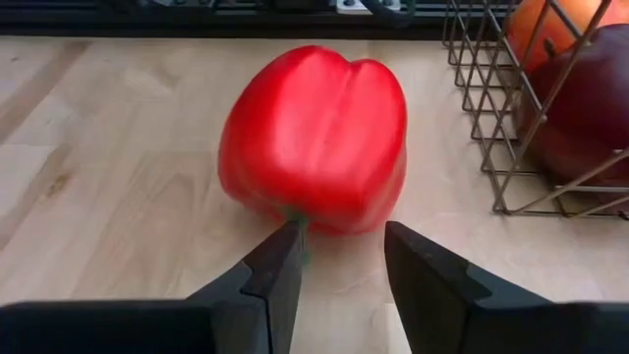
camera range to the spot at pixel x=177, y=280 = 0.145 meters
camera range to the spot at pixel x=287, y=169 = 0.106 meters
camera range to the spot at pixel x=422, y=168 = 0.182 meters
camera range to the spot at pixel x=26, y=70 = 0.250 meters
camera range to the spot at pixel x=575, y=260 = 0.147 meters
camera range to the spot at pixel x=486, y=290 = 0.062 meters
